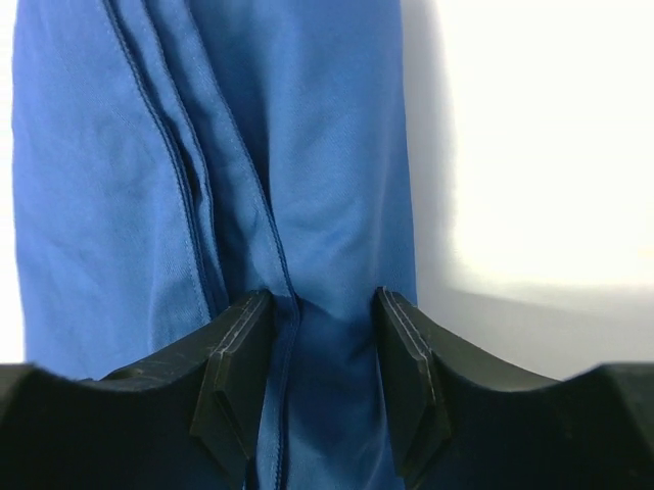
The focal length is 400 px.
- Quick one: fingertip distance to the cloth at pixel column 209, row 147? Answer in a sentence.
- Distance from the claw tips to the cloth at pixel column 209, row 147 is estimated at 6.3 centimetres.
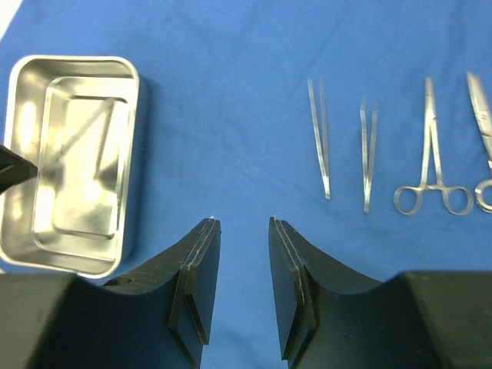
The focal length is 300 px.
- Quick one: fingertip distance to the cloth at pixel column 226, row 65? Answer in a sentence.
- Distance from the claw tips to the cloth at pixel column 226, row 65 is estimated at 24.8 centimetres.
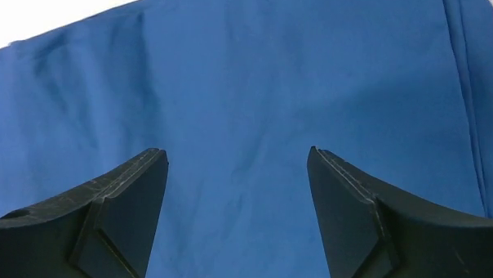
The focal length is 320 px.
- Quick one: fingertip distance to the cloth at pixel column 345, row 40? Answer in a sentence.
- Distance from the claw tips to the cloth at pixel column 345, row 40 is estimated at 13.5 centimetres.
